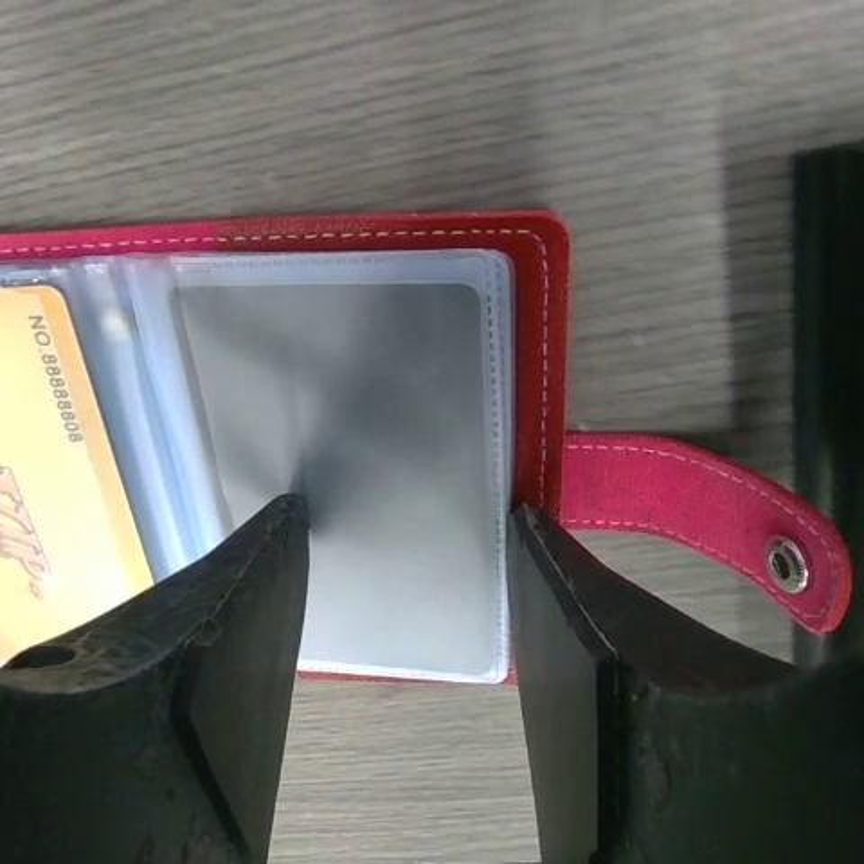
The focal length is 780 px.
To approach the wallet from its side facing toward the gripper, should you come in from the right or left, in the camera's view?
right
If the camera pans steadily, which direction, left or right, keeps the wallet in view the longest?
left
